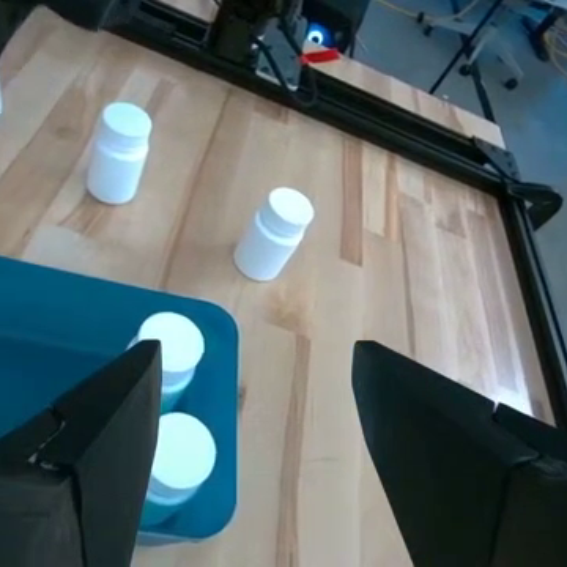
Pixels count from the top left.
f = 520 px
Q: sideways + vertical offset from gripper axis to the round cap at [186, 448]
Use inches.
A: Aligning the claw with the round cap at [186, 448] in the gripper's frame takes 1.0 inches to the left and 4.0 inches down.
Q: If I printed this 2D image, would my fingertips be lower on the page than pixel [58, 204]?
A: Yes.
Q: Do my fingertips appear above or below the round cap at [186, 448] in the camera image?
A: In the camera image, the fingertips are above the round cap at [186, 448].
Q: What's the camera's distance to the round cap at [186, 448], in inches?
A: In this image, the depth of the round cap at [186, 448] is roughly 9.4 inches.
